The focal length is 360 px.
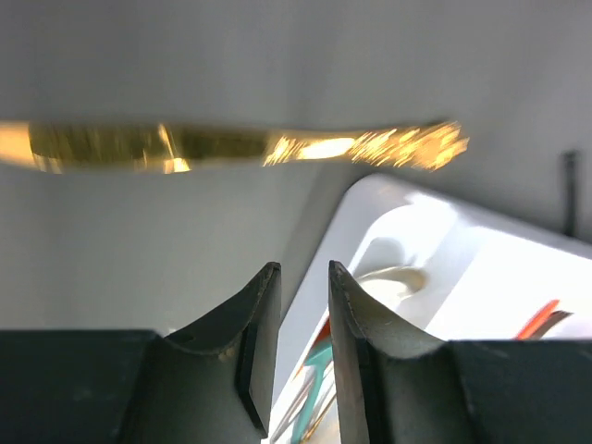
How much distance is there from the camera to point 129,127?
0.496ft

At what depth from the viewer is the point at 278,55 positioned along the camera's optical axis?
15.2 centimetres

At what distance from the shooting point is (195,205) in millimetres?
178

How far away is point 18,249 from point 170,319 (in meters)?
0.085

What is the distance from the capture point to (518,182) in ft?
0.743

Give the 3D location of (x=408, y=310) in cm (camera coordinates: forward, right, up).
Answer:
(24.5, 7.3, -6.0)

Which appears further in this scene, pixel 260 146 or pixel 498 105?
pixel 498 105

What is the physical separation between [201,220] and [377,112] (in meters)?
0.104

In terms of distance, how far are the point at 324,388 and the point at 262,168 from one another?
0.194 m

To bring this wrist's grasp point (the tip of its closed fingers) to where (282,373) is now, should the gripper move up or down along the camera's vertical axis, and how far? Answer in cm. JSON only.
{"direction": "down", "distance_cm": 7.7}

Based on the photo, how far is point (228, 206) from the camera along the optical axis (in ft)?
0.602

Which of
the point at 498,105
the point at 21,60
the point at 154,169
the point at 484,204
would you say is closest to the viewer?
the point at 21,60

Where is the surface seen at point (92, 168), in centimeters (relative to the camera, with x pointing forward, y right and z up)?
(15.6, -9.1, 2.3)

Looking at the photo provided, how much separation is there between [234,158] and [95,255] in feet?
0.279

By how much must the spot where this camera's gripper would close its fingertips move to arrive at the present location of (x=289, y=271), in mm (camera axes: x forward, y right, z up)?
(67, -7, -10)

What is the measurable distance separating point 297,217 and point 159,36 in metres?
0.105

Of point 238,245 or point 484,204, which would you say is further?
point 484,204

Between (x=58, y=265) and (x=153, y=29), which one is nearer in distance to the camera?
(x=153, y=29)

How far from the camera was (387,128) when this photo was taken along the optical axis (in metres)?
0.183

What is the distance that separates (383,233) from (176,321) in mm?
132

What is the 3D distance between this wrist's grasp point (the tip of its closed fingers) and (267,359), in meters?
0.057

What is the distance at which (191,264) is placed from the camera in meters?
0.196

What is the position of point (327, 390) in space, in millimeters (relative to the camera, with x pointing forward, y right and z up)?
(286, 22, -134)

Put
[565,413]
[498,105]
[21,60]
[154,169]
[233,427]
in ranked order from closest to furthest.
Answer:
[565,413] → [233,427] → [21,60] → [154,169] → [498,105]

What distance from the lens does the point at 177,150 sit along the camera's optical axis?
16.2 cm

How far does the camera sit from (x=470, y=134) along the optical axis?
0.651ft

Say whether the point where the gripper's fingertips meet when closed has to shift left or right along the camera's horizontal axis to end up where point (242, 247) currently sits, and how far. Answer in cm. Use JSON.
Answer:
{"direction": "left", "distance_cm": 3.3}
